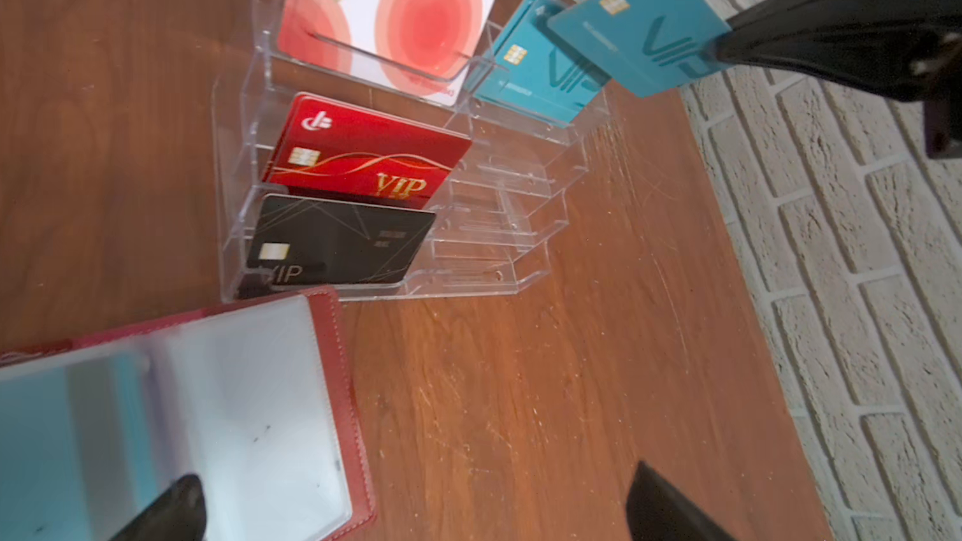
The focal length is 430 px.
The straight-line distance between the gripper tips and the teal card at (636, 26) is 195 millimetres.
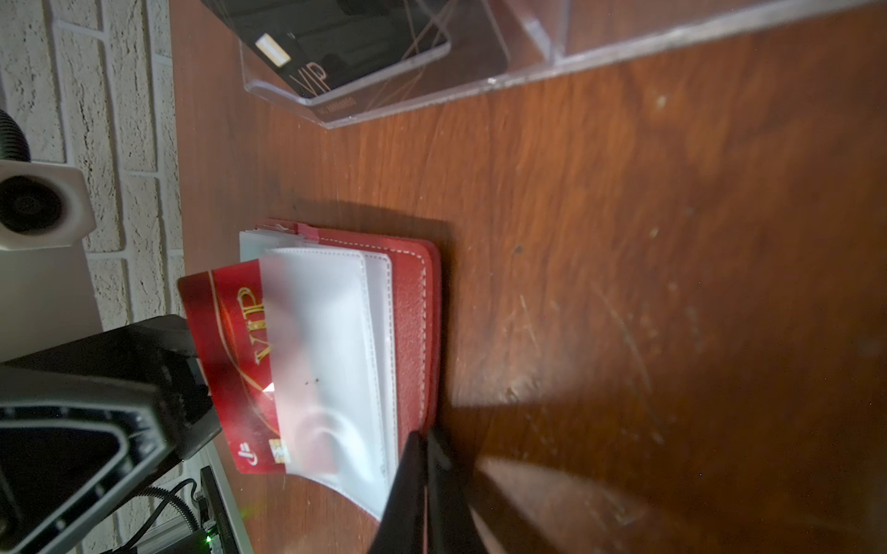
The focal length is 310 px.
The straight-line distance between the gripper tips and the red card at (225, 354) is 87 millimetres.
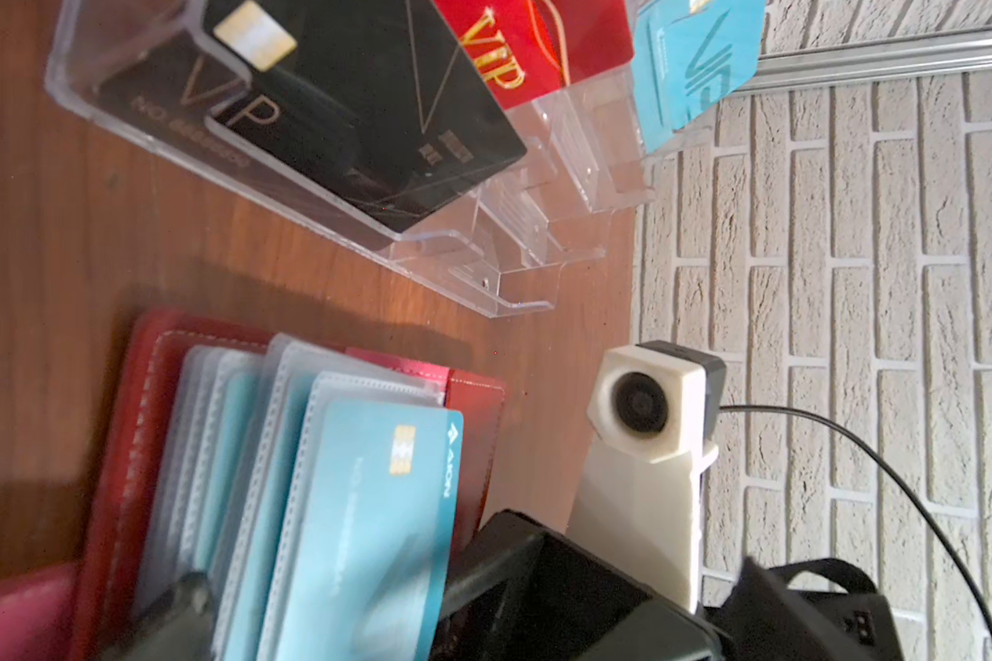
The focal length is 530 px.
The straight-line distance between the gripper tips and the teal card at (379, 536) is 35 millimetres.
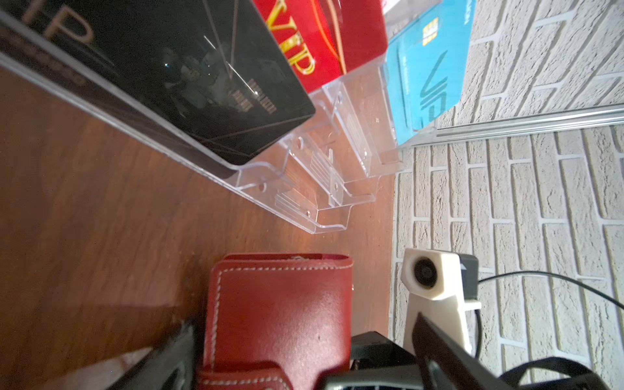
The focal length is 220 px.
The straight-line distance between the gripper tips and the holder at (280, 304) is 14 millimetres.
